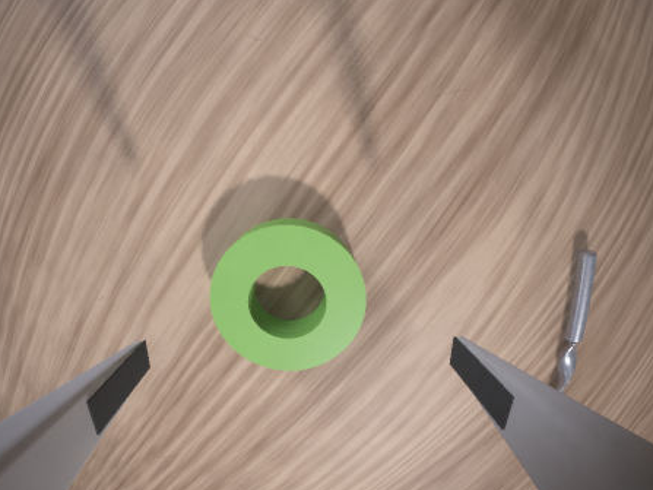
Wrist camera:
In this image, the depth of the spot at pixel (628, 103) is roughly 0.15 m.
A string stretched from the spot at pixel (181, 294) to the spot at pixel (243, 108) would measure 0.09 m.
The estimated depth of the spot at pixel (233, 117) from the camera is 0.14 m.
From the viewpoint of this photo, the spot at pixel (563, 53) is 0.14 m away.
The z-distance from the camera to the spot at pixel (89, 148) is 0.14 m.
The depth at the spot at pixel (72, 284) is 0.15 m.
In camera coordinates, the spot at pixel (181, 294) has a depth of 0.16 m.
The camera is separated from the spot at pixel (243, 108) by 0.14 m.
